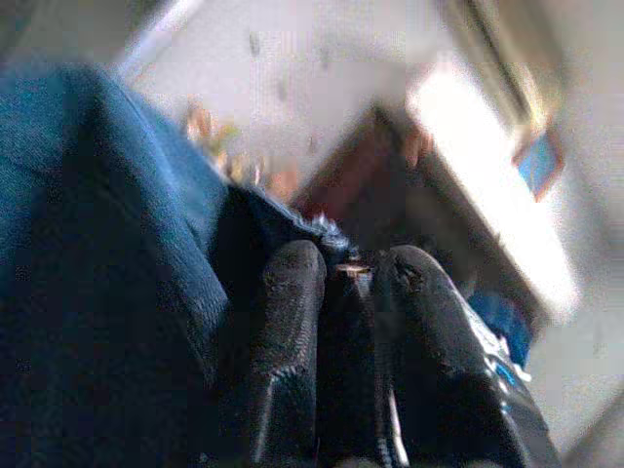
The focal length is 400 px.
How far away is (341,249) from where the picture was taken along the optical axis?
4.45 inches

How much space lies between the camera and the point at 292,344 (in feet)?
0.202

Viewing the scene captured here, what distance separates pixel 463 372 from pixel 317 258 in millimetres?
38

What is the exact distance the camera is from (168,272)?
0.083 m

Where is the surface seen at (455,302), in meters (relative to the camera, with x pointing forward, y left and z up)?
(0.068, -0.024, -0.012)

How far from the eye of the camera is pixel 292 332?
0.208ft

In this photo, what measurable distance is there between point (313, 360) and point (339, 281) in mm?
43

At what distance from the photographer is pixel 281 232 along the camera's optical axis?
0.119m

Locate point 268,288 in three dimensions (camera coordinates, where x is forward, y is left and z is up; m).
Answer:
(0.073, 0.009, -0.010)

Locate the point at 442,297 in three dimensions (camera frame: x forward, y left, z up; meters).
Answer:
(0.069, -0.022, -0.011)

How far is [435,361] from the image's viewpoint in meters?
0.061

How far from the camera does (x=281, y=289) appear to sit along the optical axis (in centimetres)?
7.2

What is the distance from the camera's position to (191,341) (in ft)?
0.259

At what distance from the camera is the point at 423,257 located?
0.082 m
